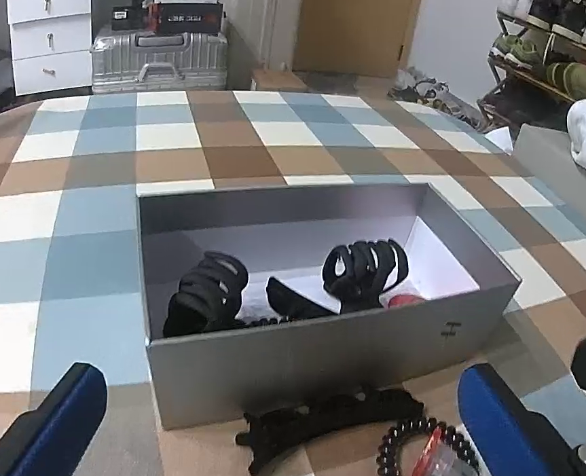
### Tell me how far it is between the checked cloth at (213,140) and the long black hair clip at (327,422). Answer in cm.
It's about 31.4 centimetres.

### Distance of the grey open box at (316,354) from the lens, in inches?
The depth is 6.6 inches.

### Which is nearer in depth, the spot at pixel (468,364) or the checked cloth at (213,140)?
the spot at pixel (468,364)

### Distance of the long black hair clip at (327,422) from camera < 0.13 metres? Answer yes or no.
no

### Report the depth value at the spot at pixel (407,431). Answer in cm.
Roughly 18.2 centimetres.

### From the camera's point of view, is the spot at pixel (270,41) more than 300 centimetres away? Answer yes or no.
no

